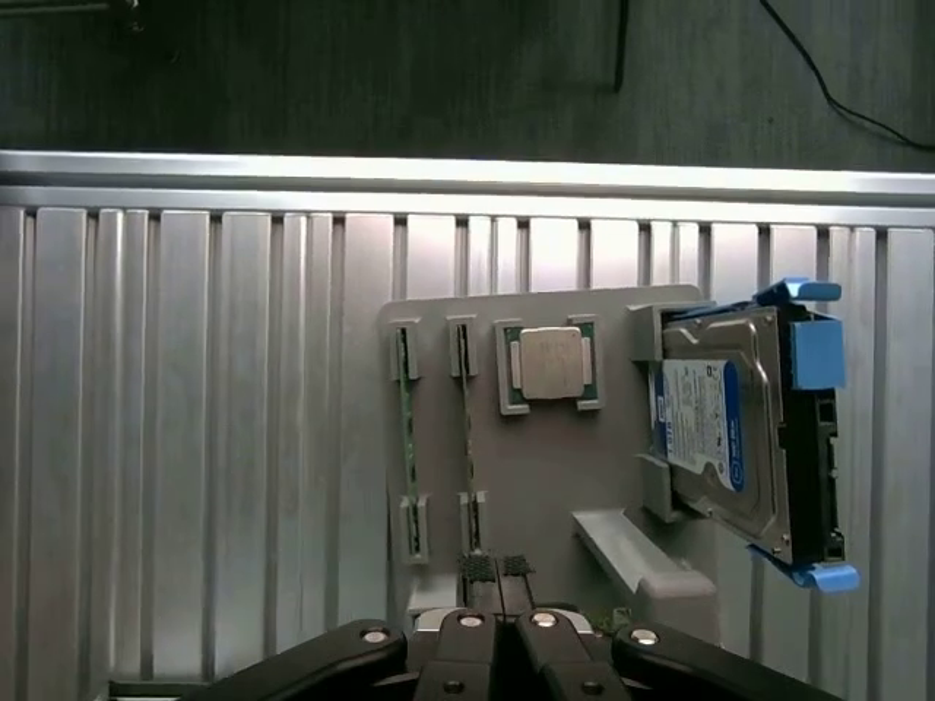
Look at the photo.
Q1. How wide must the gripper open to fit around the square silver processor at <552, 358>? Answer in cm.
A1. 4.2

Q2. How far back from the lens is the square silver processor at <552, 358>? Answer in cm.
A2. 35.0

